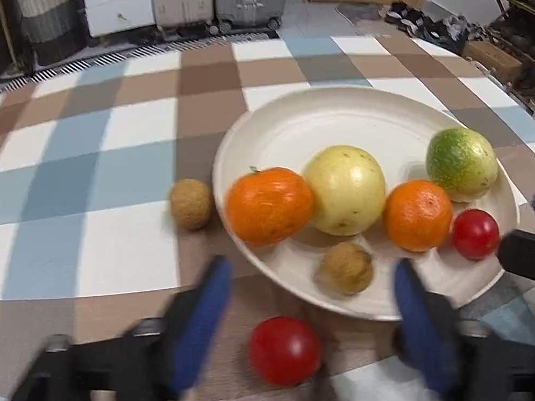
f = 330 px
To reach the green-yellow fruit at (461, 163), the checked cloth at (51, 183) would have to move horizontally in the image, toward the right.
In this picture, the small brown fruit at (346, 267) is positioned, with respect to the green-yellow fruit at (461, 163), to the left.
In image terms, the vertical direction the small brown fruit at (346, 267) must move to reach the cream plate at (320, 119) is up.
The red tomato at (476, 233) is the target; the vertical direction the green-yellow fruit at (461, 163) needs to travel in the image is down.
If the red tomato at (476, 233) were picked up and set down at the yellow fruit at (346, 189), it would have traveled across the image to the left.
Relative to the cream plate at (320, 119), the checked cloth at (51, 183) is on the left in the image.
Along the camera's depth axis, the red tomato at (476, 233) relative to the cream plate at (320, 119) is closer.
